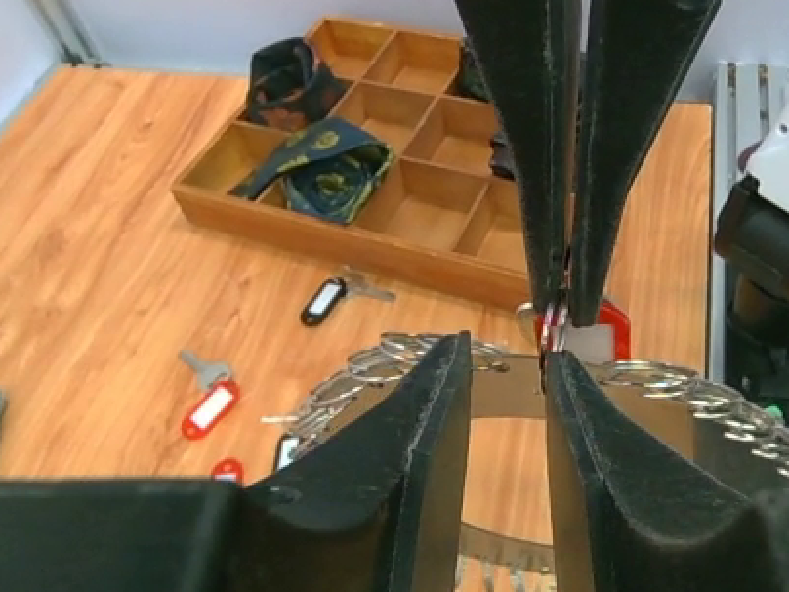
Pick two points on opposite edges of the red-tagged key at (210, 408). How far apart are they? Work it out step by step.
Actual size ≈ 4.9 cm
Edges: (186, 436), (234, 383)
Size in the image = √((234 - 186)² + (436 - 383)²) = 72 px
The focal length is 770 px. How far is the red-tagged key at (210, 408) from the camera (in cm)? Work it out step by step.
Depth = focal length × actual size / size in the image = 770 × 4.9 / 72 = 52.4 cm
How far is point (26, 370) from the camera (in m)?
0.583
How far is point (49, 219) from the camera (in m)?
0.687
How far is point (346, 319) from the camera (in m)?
0.595
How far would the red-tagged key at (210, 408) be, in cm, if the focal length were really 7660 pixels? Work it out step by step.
Depth = focal length × actual size / size in the image = 7660 × 4.9 / 72 = 521.3 cm
